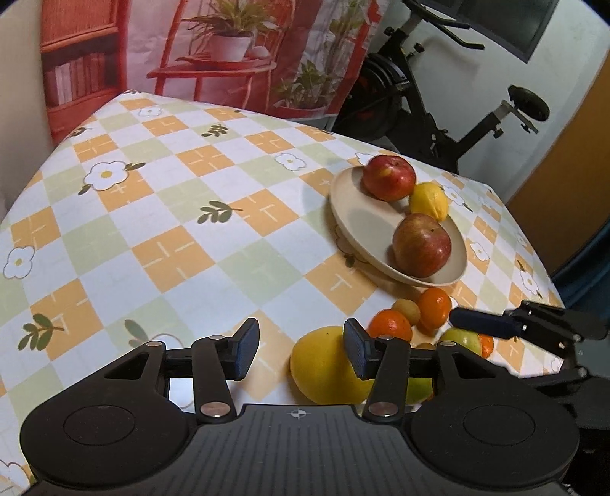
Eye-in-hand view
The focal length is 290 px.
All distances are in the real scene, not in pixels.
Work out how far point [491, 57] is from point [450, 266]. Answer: 1.398 m
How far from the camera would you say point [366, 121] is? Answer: 1.311 m
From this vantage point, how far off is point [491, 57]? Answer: 0.903 m
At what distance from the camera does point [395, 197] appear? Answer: 0.348 m
